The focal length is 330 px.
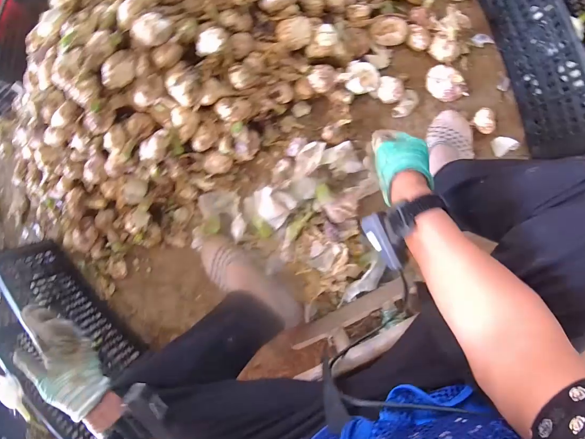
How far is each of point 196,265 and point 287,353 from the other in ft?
0.82

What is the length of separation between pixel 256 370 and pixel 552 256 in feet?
1.92

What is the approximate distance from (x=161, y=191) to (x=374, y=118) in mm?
410

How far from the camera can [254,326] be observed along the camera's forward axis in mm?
489

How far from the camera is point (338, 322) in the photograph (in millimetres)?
568

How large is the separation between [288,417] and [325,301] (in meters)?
0.26

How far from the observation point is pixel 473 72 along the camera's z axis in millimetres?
526

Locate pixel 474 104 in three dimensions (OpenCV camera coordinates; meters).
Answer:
(0.341, -0.234, 0.535)

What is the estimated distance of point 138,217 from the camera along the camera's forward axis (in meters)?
0.55

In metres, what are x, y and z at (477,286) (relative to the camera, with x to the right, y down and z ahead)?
(0.146, 0.053, 0.226)

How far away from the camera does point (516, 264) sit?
25.2 centimetres

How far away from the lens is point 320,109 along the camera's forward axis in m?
0.57

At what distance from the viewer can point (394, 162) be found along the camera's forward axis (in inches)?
13.06

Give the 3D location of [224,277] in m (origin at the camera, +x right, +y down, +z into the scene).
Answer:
(-0.127, 0.102, 0.582)

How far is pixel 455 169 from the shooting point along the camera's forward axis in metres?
0.43

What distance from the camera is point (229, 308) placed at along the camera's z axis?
1.742 feet
